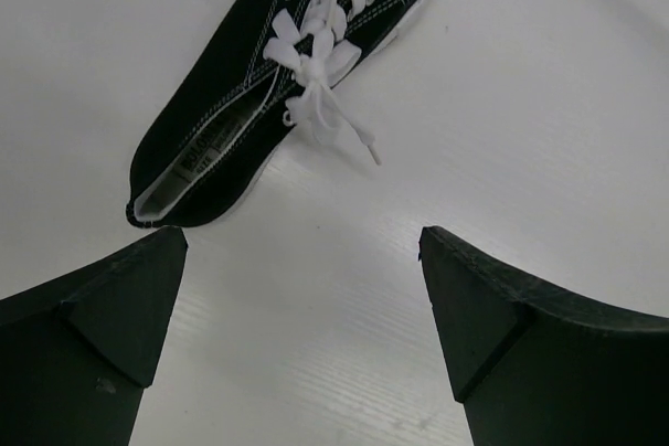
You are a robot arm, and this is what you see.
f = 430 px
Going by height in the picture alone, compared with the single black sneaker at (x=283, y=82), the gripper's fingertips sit lower.
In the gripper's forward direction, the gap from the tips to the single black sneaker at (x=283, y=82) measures 76 mm.
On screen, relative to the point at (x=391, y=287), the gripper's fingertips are higher.
